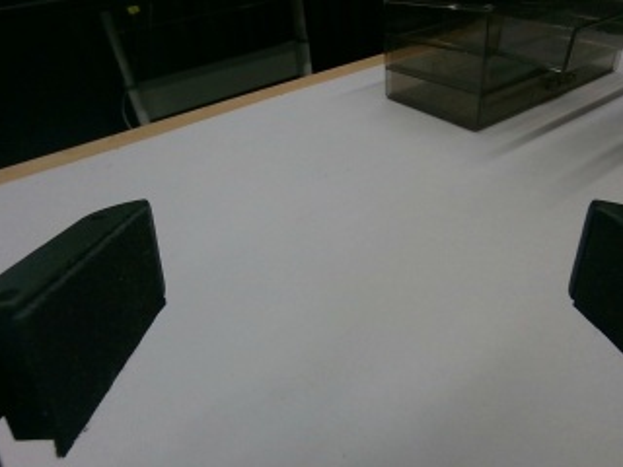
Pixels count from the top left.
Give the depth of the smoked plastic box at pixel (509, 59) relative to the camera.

36.0 cm.

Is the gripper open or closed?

It is open.

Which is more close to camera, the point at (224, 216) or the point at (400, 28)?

The point at (224, 216).

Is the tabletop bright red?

No, the tabletop is white.

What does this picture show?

Two dark gripper fingers are spread apart over a pale tabletop, with a see-through smoky plastic container near the far edge and a dark background beyond.

